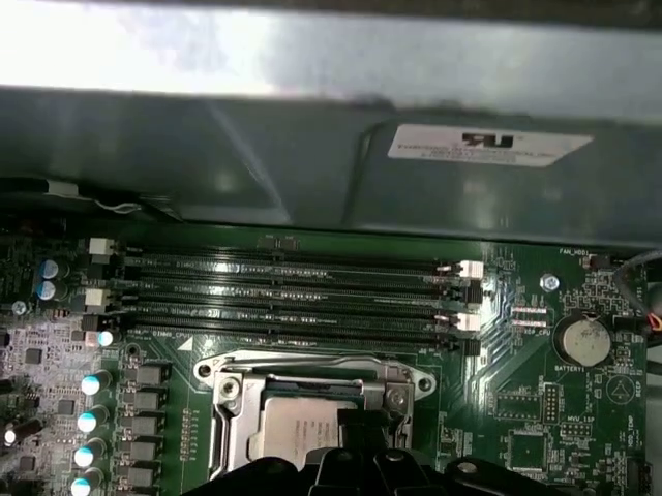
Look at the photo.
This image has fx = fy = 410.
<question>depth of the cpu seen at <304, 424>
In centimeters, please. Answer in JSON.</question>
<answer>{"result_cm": 16.6}</answer>
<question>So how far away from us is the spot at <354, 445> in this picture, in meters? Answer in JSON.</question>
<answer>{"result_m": 0.124}</answer>
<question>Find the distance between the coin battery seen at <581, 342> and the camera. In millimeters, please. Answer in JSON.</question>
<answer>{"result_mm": 169}</answer>
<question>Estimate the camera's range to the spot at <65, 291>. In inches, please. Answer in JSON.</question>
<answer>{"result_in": 6.9}</answer>
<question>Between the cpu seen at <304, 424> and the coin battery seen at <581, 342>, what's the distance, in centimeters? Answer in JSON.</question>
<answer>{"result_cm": 12.0}</answer>
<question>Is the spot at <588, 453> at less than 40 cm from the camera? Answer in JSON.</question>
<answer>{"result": true}</answer>
